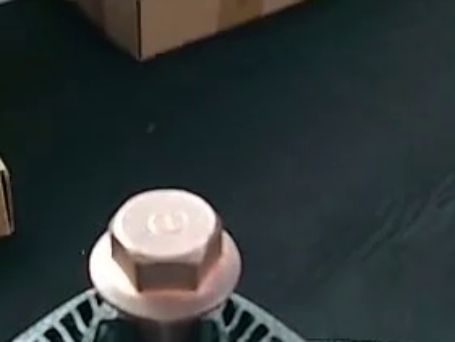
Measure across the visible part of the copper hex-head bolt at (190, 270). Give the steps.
Real span ≈ 2.1 cm
Edge pixels: (119, 310), (235, 246)
Span in pixels = √((235 − 119)² + (310 − 246)²) = 132 px
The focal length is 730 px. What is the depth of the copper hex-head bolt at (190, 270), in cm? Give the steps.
Distance = focal length × real span / span in pixels = 730 × 2.1 / 132 = 11.6 cm
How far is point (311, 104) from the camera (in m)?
0.48
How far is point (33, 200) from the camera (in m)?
0.40
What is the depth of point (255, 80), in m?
0.49
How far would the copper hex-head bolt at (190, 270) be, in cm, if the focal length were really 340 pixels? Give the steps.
Distance = focal length × real span / span in pixels = 340 × 2.1 / 132 = 5.4 cm
